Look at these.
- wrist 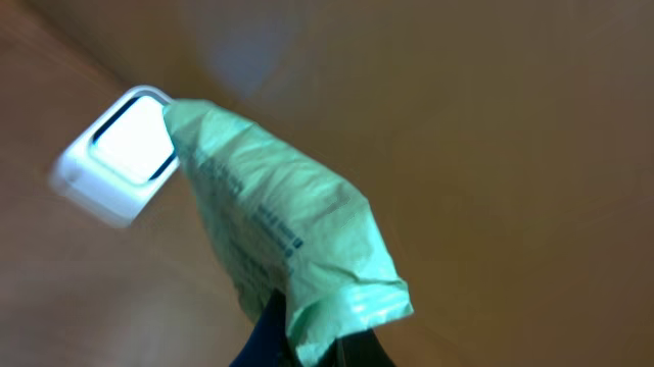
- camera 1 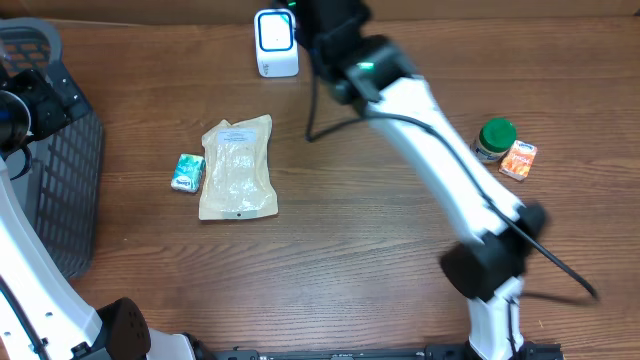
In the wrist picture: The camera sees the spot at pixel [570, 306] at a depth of 433 mm.
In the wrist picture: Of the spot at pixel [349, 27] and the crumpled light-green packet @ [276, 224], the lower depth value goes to the crumpled light-green packet @ [276, 224].
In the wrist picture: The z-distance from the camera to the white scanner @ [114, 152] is 332 mm.
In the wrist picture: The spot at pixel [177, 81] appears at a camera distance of 408 mm.
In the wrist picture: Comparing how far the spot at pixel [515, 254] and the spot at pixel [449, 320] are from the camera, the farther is the spot at pixel [449, 320].
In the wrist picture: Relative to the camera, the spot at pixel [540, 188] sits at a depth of 328 mm.
